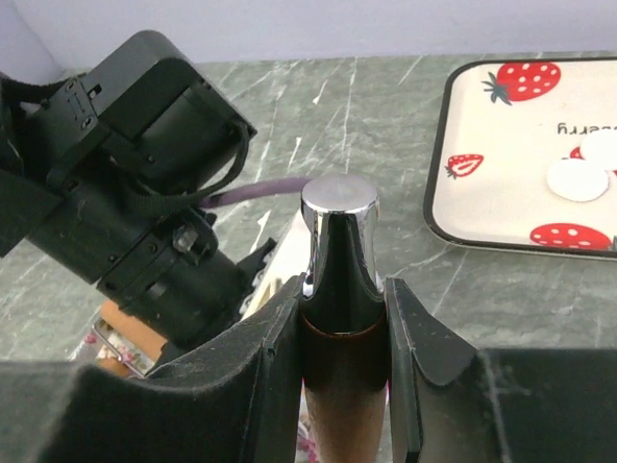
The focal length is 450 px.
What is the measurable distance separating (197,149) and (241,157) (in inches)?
0.88

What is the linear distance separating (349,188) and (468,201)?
35.8 centimetres

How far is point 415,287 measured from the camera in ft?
1.303

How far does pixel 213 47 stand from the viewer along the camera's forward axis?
706 millimetres

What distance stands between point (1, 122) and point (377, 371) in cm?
17.4

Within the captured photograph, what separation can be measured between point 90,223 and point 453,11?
1.623 feet

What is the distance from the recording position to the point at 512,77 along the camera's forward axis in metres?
0.505

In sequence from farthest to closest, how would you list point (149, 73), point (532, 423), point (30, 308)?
point (30, 308), point (149, 73), point (532, 423)

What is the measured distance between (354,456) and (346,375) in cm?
4.3

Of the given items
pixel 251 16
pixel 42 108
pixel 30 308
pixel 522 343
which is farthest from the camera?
pixel 251 16

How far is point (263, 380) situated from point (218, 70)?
0.688 meters

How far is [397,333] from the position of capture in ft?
0.312

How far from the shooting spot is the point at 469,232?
0.407 meters

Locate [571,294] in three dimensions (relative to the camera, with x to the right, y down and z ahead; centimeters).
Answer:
(21.7, 5.2, 34.8)

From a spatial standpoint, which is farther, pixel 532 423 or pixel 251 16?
pixel 251 16

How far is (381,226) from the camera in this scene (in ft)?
1.464

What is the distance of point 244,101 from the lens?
25.14 inches

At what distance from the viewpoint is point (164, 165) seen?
8.88 inches

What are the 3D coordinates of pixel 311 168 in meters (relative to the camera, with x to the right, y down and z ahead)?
(0.004, -0.072, 0.523)

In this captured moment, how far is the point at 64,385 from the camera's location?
37 millimetres

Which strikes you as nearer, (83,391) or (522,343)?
(83,391)

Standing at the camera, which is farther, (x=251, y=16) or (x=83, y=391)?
(x=251, y=16)

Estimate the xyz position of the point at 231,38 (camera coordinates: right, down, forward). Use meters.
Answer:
(-0.110, -0.284, 0.680)
